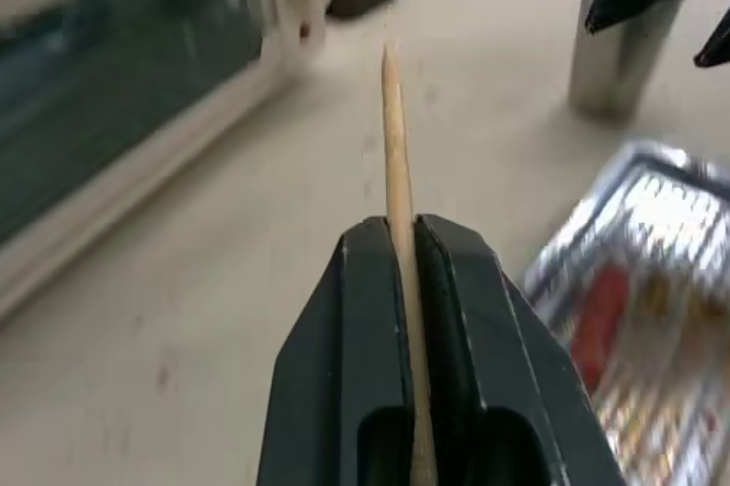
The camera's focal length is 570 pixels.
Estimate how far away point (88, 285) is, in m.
0.282
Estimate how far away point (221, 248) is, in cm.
29.4
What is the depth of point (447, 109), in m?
0.375
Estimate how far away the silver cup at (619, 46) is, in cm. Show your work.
Real size: about 5.1 cm
Edge pixels: (574, 39), (660, 53)
Apparent size = sqrt((660 - 574)^2 + (53 - 39)^2) = 87 px
Depth = focal length * real size / apparent size = 570 * 5.1 / 87 = 33.4 cm
